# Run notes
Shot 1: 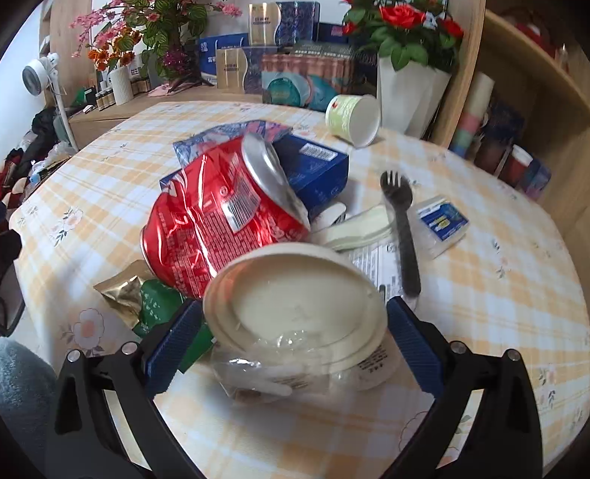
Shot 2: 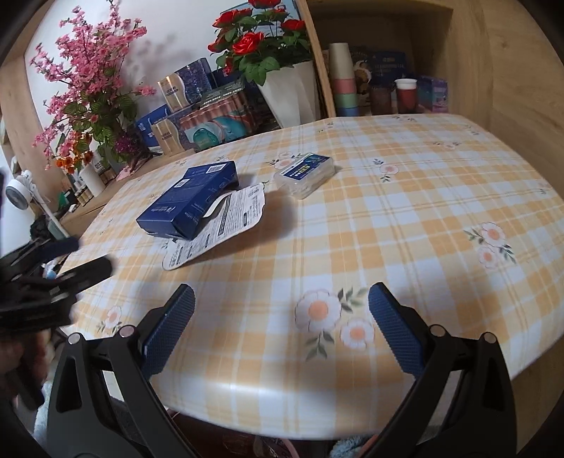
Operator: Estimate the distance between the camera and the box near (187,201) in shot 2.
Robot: Its depth is about 26.7 centimeters.
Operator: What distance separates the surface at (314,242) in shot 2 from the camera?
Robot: The camera is 22.4 centimeters from the surface at (314,242) in shot 2.
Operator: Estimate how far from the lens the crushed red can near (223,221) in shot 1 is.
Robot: Its depth is about 11.8 centimeters.
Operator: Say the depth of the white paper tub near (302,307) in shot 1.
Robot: The white paper tub near (302,307) in shot 1 sits about 11.6 centimeters away.
